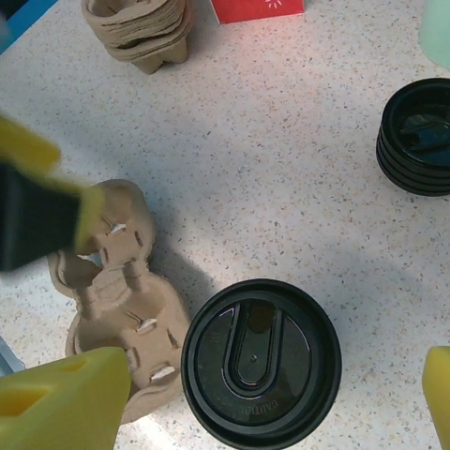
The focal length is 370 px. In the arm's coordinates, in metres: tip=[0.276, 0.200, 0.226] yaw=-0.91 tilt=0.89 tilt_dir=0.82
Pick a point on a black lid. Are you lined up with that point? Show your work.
Black lid: pixel (262, 352)
Going straight down, the gripper lands at: (313, 376)
Offset right in the image ≈ -0.026 m
Offset up in the image ≈ 0.012 m
Image right, in the arm's axes = (cos(yaw), sin(yaw)) = (cos(-0.91), sin(-0.91)) = (0.614, -0.790)
Image up, in the arm's axes = (-sin(yaw), cos(yaw)) = (0.790, 0.614)
Move = offset right * image right + offset up * image up = -0.026 * (0.614, -0.790) + 0.012 * (0.790, 0.614) = (-0.006, 0.028) m
Goal = tip + move = (0.276, 0.200) + (-0.006, 0.028) = (0.270, 0.228) m
Distance to move = sqrt((-0.006)^2 + 0.028^2) = 0.029 m
Lined up (within 0.02 m)? 0.029 >= 0.02, so no
